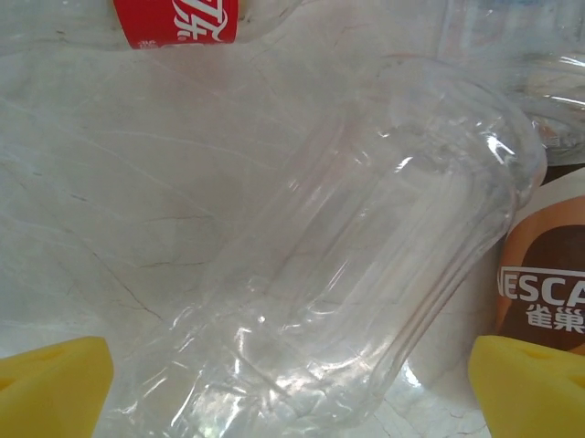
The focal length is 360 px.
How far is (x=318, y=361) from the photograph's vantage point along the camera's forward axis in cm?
14.8

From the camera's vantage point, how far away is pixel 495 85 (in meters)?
0.160

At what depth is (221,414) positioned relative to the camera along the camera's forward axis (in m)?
0.140

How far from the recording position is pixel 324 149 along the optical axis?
0.145 metres

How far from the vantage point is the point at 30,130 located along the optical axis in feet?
0.401

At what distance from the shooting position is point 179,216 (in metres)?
0.134

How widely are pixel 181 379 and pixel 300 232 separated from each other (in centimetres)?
7.3

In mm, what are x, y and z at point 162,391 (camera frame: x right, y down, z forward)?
(-47, 65, 135)

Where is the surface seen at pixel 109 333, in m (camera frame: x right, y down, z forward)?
(-0.065, 0.042, 0.131)

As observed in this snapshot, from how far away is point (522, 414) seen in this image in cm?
7.5

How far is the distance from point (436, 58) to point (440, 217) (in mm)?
69

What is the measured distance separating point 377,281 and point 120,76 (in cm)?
12.8

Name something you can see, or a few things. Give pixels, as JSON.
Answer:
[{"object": "red label", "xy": [177, 23]}]

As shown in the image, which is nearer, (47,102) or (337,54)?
(47,102)

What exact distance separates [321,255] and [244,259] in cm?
3.1

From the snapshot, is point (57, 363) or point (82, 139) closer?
point (57, 363)

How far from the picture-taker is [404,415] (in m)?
0.157
